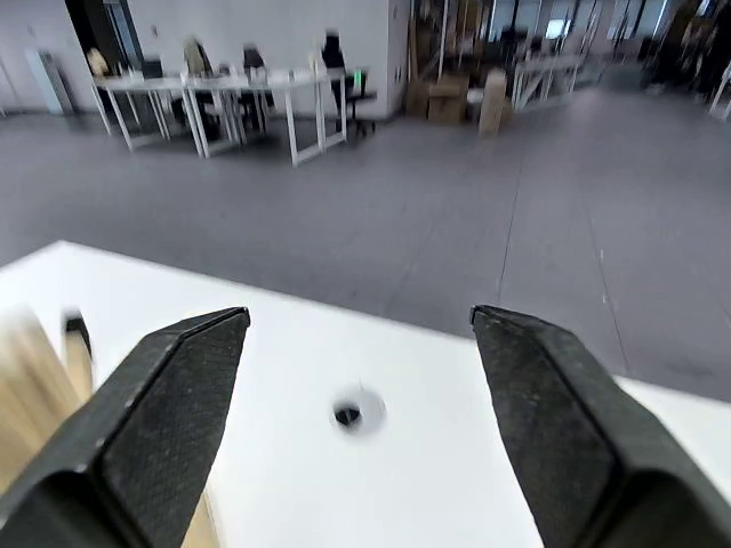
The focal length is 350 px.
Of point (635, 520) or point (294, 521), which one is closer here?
point (635, 520)

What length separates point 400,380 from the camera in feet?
1.22

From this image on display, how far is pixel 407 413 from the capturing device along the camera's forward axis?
342 mm

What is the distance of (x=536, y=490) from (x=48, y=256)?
33.41 inches

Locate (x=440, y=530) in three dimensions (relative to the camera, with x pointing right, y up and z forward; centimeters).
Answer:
(5.9, -17.5, 25.9)

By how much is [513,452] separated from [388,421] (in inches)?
10.71

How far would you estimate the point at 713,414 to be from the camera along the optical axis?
323mm

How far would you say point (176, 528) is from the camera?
6.5 cm

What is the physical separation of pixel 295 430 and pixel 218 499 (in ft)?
0.26

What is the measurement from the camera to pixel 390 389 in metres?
0.36

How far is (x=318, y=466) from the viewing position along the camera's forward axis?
11.92 inches

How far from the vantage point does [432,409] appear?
344 mm

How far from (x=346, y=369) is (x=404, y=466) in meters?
0.12

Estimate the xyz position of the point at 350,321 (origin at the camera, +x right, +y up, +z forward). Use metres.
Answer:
(-0.015, -0.034, 0.454)

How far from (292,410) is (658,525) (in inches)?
13.13

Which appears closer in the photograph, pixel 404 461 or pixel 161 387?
pixel 161 387

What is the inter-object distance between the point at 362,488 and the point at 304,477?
0.05 metres

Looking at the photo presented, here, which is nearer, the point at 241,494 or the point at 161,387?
the point at 161,387

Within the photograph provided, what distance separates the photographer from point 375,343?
1.381 ft

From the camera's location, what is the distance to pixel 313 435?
327mm

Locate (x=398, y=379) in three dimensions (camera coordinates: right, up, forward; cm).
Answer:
(3.9, -9.1, 37.5)
